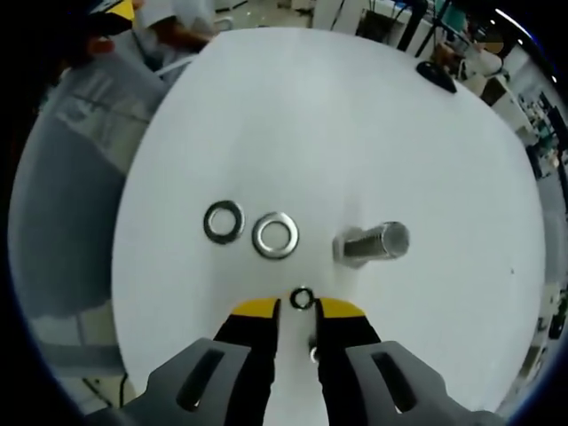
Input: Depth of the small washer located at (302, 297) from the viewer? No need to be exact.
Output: about 5 inches
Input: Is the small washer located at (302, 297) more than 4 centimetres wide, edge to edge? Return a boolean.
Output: false
